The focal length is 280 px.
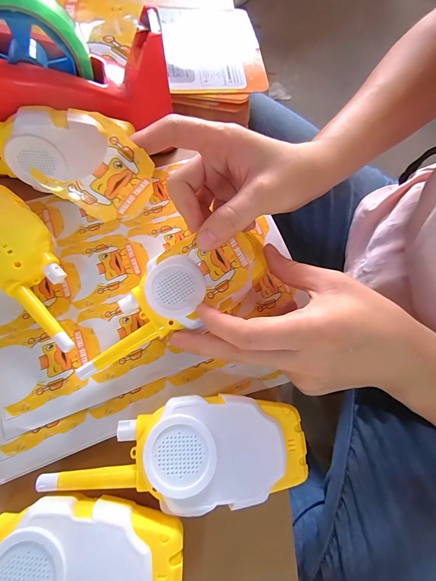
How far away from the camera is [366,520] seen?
0.258 m

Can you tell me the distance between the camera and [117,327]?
0.716 ft

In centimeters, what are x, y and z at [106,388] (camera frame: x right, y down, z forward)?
(-8.4, 7.2, 20.1)

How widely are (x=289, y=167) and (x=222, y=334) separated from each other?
0.119 meters

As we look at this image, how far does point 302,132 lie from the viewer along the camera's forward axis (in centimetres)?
37.2

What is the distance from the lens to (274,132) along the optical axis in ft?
1.207

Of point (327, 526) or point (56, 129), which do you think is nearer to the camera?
point (56, 129)

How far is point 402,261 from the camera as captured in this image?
0.309 meters

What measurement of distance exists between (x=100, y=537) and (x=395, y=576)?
0.223 meters

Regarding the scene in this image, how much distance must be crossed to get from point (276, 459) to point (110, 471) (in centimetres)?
10.6

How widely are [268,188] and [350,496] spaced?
29.0 cm

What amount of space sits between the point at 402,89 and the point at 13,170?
1.076ft

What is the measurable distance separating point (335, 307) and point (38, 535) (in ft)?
0.701

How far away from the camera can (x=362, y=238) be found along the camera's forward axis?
14.87 inches

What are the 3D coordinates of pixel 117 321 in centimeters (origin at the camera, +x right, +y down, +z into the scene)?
(-8.3, 2.4, 22.0)

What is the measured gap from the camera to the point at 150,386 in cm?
20.7

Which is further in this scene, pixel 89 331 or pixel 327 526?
pixel 327 526

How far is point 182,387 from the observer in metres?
0.213

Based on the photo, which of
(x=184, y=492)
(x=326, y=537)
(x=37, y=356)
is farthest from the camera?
(x=326, y=537)

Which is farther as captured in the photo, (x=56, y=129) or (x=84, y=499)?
(x=56, y=129)

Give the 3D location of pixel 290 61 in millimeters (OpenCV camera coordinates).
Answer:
(251, -830, 1048)

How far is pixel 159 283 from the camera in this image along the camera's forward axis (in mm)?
205

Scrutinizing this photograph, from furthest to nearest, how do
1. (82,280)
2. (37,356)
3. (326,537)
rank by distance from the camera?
(326,537)
(82,280)
(37,356)
